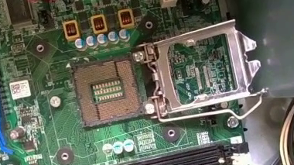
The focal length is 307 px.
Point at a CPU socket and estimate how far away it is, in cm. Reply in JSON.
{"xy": [107, 90], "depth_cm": 20.9}
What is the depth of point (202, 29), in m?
0.188
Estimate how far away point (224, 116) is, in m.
0.214
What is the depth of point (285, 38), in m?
0.154
